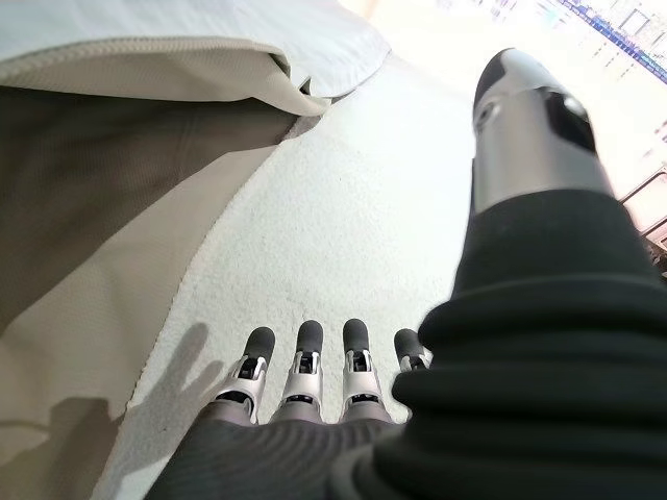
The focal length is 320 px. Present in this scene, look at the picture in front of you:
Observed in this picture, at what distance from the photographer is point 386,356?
10.08 inches

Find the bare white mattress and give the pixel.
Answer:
(344, 208)

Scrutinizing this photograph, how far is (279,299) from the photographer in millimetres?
252
